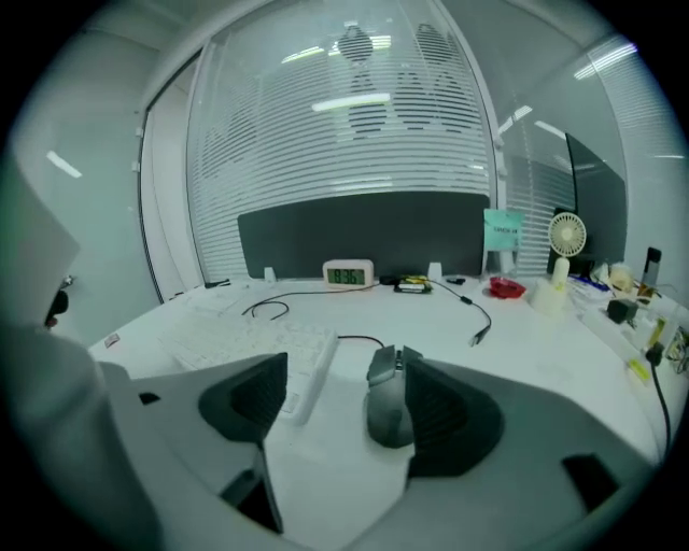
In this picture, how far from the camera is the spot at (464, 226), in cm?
About 38.0 cm.
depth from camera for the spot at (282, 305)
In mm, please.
About 385 mm.
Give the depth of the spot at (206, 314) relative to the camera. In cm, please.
About 27.8 cm.
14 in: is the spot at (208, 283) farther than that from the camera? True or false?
True.
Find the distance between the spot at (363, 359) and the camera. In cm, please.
About 20.8 cm.
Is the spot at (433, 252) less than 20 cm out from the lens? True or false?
False.
